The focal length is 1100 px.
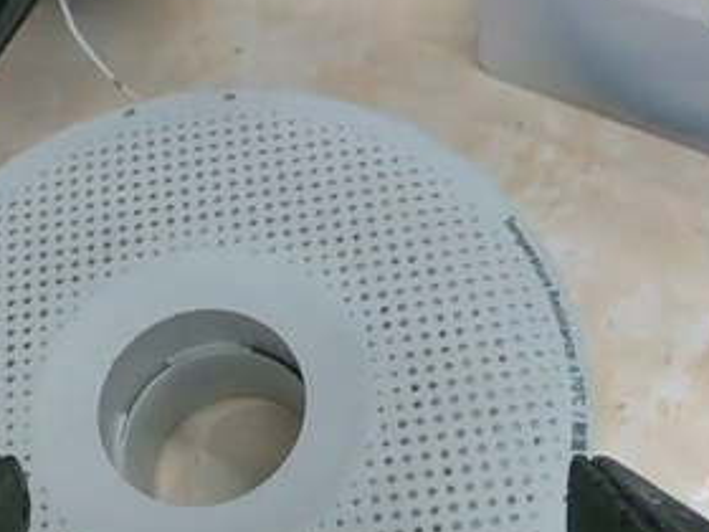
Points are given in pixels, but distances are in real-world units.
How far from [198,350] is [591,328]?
0.423 ft

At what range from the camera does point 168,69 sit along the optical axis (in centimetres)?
41.8

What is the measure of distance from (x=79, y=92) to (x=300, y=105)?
13.2cm

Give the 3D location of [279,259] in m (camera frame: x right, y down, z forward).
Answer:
(-0.021, -0.001, 0.298)

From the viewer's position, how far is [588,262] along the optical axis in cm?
36.5

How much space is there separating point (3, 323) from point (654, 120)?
0.23 metres

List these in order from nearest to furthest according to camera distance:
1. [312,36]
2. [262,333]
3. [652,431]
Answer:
[262,333] < [652,431] < [312,36]

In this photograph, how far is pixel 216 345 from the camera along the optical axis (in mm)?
304

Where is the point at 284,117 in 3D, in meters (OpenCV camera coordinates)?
(-0.021, -0.042, 0.320)

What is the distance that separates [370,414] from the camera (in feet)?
0.90

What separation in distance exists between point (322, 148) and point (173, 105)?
0.05 m

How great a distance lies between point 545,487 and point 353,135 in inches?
4.49

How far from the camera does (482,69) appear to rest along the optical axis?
0.41 metres

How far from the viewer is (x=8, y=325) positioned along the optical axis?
294 millimetres

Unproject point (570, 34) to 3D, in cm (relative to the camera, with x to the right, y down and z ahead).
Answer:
(7.0, -7.5, 36.7)

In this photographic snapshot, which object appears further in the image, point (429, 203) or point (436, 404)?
point (429, 203)

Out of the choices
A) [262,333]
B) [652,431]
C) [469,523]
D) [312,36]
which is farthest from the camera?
[312,36]

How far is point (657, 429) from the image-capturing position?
33.7 cm

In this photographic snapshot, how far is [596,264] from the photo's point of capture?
14.37 inches

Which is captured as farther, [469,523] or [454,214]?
[454,214]

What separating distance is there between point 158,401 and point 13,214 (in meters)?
0.07

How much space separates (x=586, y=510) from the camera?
0.14 metres
